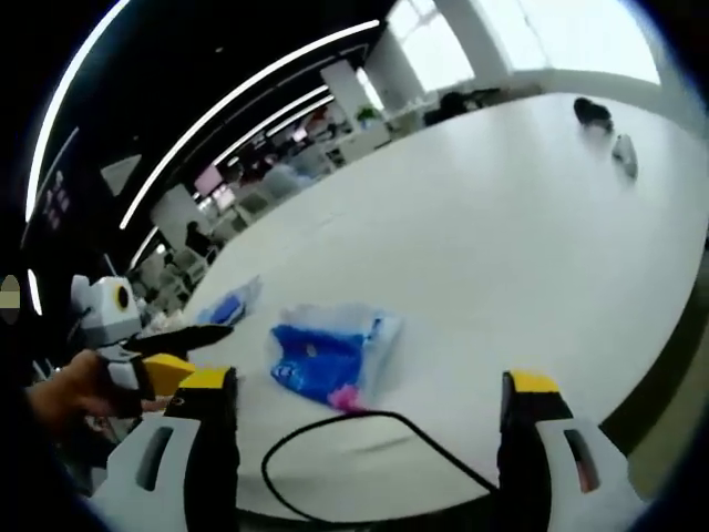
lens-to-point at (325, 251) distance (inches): 17.4
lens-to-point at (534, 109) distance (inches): 24.3
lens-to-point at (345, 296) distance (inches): 12.2
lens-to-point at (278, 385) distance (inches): 9.5
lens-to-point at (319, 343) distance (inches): 9.0
